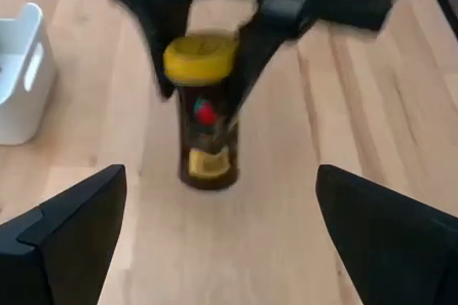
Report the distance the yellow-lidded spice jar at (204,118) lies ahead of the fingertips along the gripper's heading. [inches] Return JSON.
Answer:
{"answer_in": 4}
